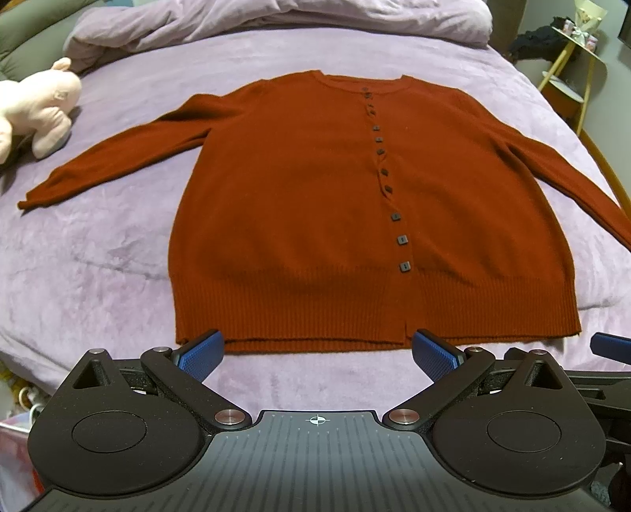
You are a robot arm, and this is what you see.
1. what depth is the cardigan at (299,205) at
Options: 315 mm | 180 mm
315 mm
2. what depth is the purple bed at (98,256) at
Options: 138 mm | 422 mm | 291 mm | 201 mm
291 mm
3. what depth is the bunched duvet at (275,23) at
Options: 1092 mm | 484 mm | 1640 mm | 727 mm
727 mm
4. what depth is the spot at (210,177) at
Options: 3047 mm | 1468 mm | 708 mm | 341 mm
341 mm
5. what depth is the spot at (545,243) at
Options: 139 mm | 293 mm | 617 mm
293 mm
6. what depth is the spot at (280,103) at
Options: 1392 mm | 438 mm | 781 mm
438 mm
